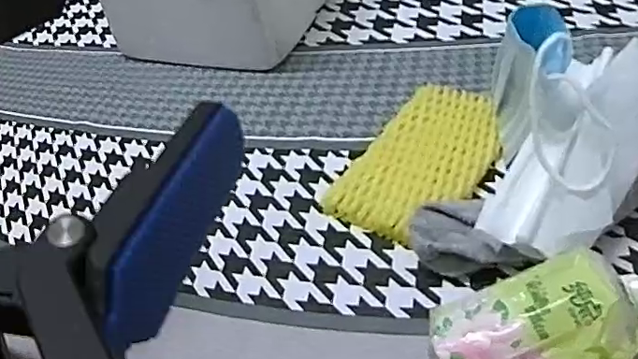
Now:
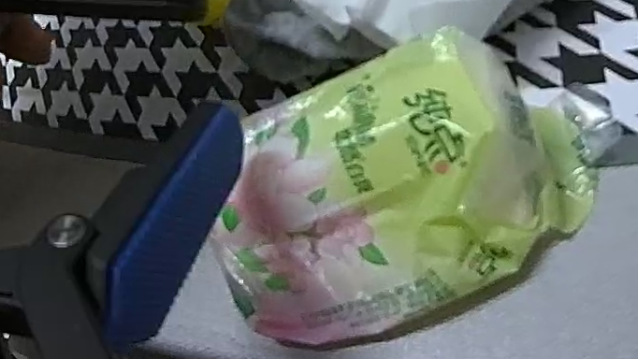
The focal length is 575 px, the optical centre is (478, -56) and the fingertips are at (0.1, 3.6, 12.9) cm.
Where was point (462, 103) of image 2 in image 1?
[596, 288]
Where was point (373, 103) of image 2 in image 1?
[543, 290]
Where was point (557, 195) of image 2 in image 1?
out of view
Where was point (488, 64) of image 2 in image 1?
[605, 266]
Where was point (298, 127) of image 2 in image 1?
[498, 306]
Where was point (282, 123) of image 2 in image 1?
[483, 305]
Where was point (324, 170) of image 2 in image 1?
[519, 329]
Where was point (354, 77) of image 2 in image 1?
[527, 276]
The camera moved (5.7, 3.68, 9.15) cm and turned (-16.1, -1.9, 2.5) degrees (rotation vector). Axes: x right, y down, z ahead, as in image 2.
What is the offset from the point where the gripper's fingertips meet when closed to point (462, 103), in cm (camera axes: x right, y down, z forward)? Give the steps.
Same point in image 1: (596, 288)
Lens distortion: too large to triangulate
Depth ≈ 11.2 cm
Right of the camera = (x − centre x) × depth / focal length = (462 − 478) × 11.2 / 575 = -0.3 cm
Down from the camera = (y − centre y) × depth / focal length = (103 − (-56)) × 11.2 / 575 = 3.1 cm
Offset = (right, down, depth) − fingertips = (-0.3, 3.1, 11.2) − (0.1, 3.6, 12.9) = (-0.4, -0.5, -1.7) cm
Between the fingers? yes
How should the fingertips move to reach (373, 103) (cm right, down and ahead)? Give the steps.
Same point in image 1: (543, 290)
Lens distortion: too large to triangulate
Depth ≈ 11.5 cm
Right of the camera ≈ -2.2 cm
Down from the camera ≈ 3.3 cm
Offset = (right, down, depth) − fingertips = (-2.2, 3.3, 11.5) − (0.1, 3.6, 12.9) = (-2.3, -0.3, -1.4) cm
Between the fingers? maybe
